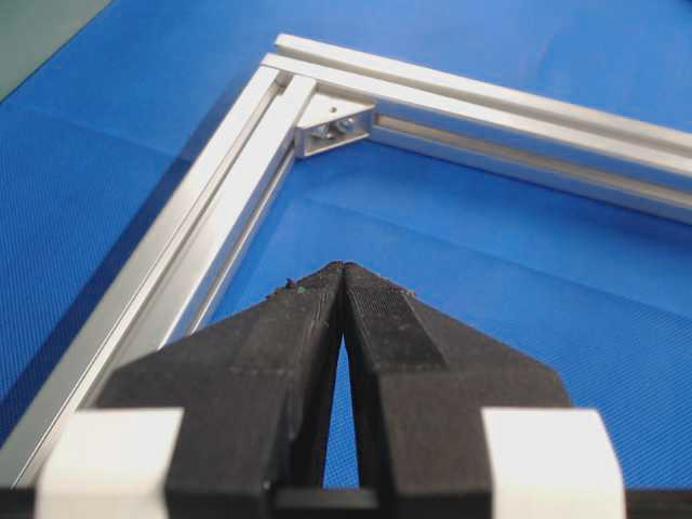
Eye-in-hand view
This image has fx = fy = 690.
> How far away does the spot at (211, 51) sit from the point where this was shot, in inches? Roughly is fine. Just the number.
15
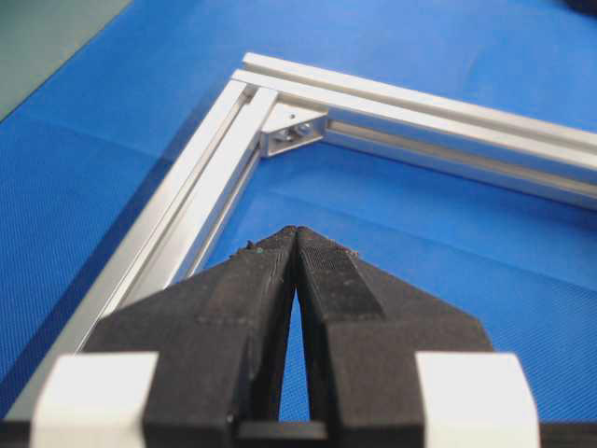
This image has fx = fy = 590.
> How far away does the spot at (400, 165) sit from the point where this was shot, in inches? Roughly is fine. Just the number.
13
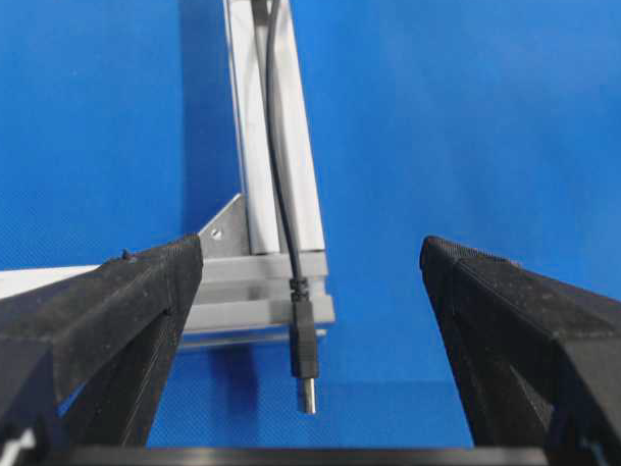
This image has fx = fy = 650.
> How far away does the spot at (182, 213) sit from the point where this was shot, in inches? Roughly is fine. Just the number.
11
